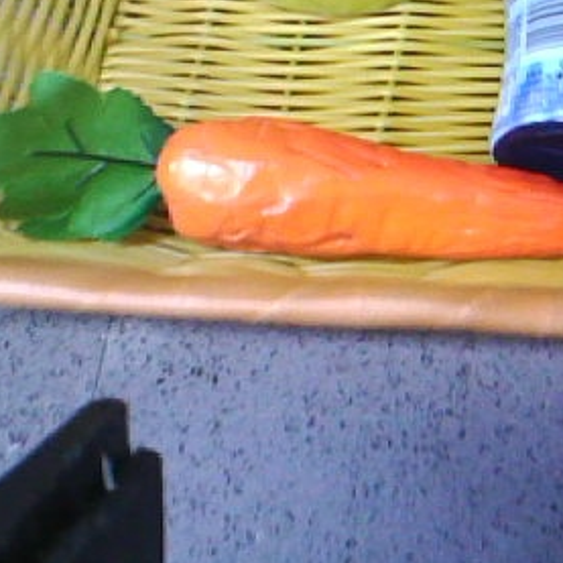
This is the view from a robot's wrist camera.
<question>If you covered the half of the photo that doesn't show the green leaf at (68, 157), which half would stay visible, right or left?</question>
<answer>left</answer>
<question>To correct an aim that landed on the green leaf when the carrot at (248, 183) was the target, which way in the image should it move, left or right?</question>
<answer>right</answer>
